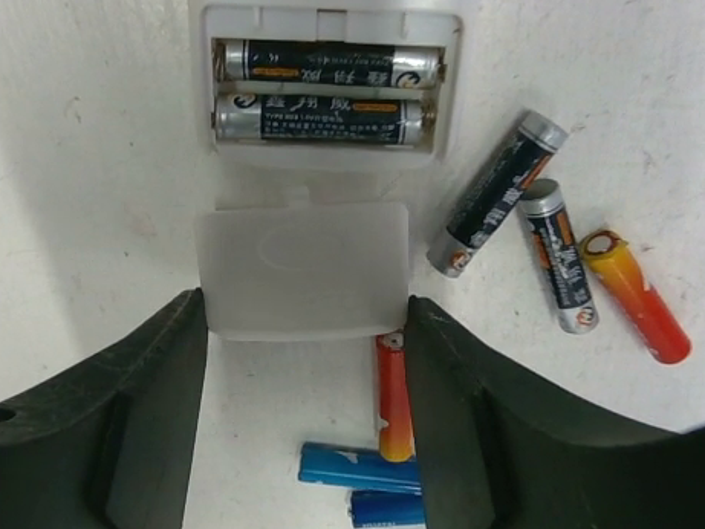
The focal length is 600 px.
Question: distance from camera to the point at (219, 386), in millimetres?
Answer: 177 millimetres.

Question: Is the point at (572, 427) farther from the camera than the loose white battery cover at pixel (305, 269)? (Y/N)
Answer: N.

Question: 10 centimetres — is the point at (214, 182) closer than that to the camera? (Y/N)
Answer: N.

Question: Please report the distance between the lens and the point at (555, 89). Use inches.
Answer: 5.3 inches.

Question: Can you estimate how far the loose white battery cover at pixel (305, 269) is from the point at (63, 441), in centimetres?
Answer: 9.6 centimetres.

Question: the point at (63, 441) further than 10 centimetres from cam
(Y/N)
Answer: N.

